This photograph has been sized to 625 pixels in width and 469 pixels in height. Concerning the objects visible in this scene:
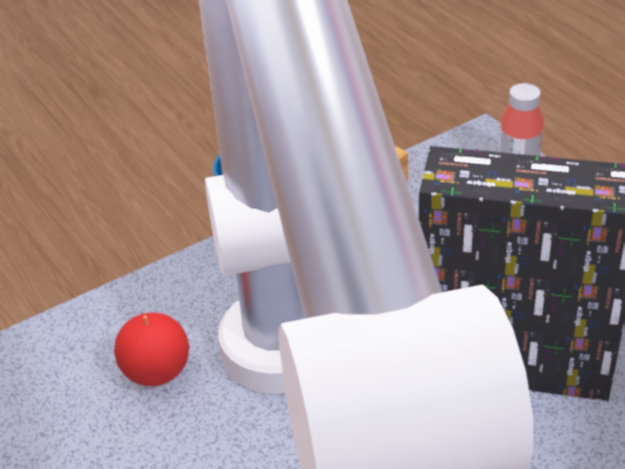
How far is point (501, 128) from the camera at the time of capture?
3.810 feet

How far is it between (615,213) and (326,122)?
0.390m

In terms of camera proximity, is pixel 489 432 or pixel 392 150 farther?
pixel 392 150

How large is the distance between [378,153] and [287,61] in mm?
67

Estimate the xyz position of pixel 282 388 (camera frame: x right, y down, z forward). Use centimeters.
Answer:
(-2.6, 13.5, 98.1)

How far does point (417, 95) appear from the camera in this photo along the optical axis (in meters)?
2.934

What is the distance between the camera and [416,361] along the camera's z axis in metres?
0.436

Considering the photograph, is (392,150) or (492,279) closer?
(392,150)

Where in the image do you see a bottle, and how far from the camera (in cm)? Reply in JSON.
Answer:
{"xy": [521, 122], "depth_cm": 113.8}

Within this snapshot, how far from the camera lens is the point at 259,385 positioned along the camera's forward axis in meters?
0.981

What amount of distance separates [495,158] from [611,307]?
15.1cm

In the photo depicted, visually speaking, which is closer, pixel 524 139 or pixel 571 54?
pixel 524 139

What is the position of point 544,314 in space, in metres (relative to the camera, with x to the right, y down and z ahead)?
(0.189, 0.065, 0.914)

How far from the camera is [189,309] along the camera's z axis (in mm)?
1075

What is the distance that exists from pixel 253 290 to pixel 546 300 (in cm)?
24.1

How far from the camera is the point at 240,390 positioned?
995 millimetres

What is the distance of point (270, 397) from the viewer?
0.988m

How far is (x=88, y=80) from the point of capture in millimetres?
3060
